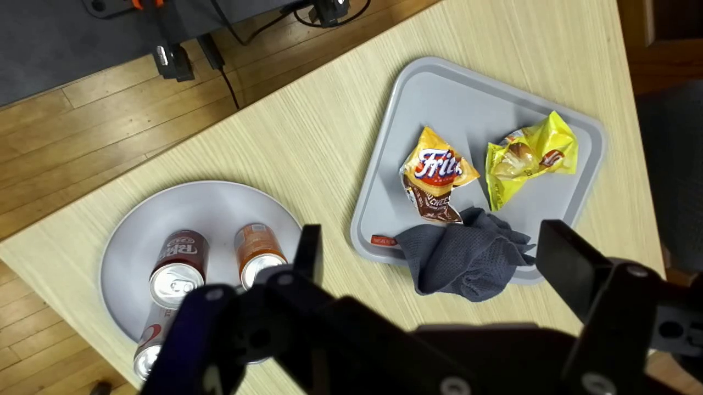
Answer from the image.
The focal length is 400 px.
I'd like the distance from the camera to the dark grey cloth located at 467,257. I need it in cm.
It's 60 centimeters away.
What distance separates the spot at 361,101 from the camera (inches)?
21 inches.
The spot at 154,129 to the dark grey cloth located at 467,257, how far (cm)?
Looks like 102 centimeters.
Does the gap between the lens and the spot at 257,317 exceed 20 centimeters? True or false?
False.
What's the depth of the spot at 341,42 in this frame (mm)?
Estimated at 1327 millimeters.
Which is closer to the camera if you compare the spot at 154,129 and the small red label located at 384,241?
Going with the small red label located at 384,241.
